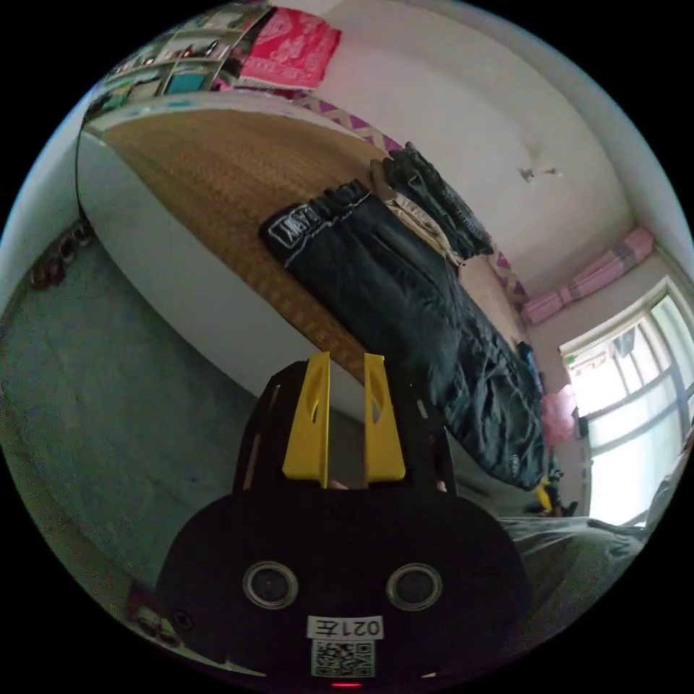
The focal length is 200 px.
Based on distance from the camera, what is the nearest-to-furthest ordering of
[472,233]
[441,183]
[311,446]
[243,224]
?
[311,446], [243,224], [441,183], [472,233]

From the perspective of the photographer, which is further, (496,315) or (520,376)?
(496,315)

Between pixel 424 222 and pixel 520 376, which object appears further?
pixel 520 376

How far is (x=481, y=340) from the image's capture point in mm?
452

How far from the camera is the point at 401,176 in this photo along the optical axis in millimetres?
415

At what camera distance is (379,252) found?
29.3 cm

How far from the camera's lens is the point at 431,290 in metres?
0.34

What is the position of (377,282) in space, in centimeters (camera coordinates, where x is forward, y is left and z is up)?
(25.7, -3.5, 9.3)

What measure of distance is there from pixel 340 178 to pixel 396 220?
0.581 ft

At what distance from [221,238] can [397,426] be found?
0.22 metres

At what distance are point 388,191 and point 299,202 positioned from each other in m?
0.32

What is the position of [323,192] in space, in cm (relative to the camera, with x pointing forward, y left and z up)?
(29.0, 4.7, 28.1)

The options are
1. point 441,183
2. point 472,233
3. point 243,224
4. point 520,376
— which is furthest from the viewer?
point 520,376

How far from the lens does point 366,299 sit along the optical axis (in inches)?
9.46

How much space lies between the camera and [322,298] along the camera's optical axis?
0.22 meters

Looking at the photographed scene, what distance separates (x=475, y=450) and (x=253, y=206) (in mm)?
510

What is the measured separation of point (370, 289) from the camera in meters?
0.25

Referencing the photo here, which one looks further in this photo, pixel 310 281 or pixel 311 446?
pixel 310 281

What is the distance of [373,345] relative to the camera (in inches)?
9.40

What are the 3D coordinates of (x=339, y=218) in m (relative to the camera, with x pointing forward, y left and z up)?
(0.271, 0.017, 0.204)

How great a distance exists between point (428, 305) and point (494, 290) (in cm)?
127.5

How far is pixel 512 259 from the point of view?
170.8 centimetres

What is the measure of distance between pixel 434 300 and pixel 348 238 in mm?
179
